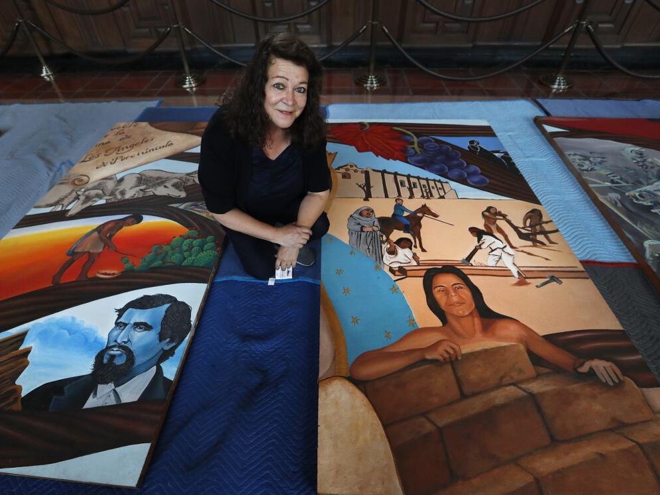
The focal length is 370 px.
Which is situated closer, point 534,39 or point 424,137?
point 424,137

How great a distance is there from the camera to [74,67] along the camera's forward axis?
464 cm

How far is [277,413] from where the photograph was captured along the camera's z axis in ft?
5.10

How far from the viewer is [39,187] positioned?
2702 mm

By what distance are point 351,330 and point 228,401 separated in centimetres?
63

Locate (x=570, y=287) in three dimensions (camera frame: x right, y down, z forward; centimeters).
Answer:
(120, 20, 196)

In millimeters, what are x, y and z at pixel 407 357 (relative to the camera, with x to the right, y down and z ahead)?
(337, 486, 1680)

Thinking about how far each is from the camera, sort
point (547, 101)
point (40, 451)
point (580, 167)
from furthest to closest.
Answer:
point (547, 101)
point (580, 167)
point (40, 451)

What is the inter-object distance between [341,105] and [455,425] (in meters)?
2.99

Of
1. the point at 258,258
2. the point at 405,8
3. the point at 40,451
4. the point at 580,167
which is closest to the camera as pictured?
the point at 40,451

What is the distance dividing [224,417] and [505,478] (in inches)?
42.0

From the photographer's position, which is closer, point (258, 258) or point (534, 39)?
point (258, 258)

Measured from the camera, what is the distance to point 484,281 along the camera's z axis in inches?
77.7

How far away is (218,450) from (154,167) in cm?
211

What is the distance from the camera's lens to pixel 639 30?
4497mm

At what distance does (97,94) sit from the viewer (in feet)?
13.3

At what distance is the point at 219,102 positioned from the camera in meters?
3.81

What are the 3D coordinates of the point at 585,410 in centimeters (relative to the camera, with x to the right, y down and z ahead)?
(98, 63, 151)

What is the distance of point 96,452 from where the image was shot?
140 centimetres

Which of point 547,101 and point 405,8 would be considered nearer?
point 547,101

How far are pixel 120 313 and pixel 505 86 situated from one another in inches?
168

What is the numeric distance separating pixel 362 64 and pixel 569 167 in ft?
9.30

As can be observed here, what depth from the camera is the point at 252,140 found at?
5.10 feet
